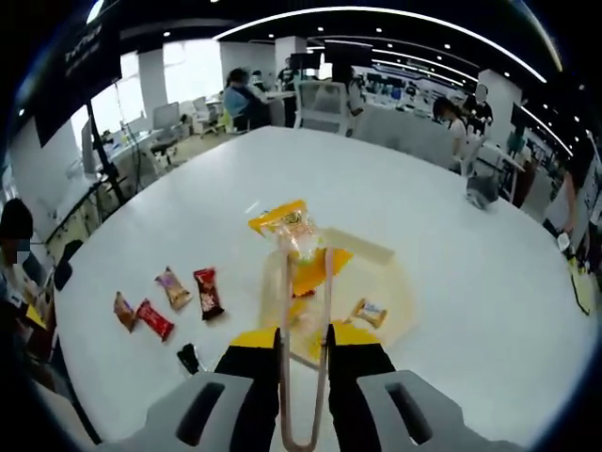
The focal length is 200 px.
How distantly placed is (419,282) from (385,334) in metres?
0.115

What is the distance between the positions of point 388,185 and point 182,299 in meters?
0.530

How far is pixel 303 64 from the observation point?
2.596m

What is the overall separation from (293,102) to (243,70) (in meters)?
1.958

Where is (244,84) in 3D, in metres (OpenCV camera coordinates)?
(-0.705, -1.738, 1.769)

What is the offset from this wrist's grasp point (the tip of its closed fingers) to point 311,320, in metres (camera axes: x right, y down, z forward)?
(-0.003, 0.048, 0.092)

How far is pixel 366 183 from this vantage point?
0.496m

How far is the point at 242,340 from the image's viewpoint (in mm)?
82

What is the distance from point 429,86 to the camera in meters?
3.401

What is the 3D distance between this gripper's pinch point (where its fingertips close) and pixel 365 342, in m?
0.050

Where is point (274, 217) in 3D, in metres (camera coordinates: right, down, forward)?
(-0.022, -0.012, 0.145)

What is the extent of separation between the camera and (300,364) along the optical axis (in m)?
0.199

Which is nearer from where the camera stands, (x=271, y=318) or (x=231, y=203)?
(x=271, y=318)

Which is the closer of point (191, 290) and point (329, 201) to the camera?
point (191, 290)

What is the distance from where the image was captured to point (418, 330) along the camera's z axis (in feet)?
0.724

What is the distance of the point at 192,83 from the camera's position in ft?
10.297

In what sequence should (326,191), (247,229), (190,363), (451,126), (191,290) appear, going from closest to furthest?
1. (190,363)
2. (191,290)
3. (247,229)
4. (326,191)
5. (451,126)

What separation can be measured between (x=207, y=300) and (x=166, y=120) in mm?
2957

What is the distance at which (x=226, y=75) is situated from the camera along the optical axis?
370.1 cm

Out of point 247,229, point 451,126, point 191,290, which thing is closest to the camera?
point 191,290

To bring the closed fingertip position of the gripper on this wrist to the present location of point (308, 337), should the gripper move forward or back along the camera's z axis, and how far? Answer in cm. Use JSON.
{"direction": "forward", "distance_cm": 7.9}

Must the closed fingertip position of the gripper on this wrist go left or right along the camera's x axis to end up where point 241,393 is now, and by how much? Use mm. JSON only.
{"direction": "left", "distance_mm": 32}

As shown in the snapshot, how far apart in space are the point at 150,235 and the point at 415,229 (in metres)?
0.580

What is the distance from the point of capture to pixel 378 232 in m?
0.363

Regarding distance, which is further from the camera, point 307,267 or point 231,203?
point 231,203

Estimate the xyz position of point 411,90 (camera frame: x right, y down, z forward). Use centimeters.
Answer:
(293.8, -391.3, 384.1)

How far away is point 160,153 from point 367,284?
9.817 ft
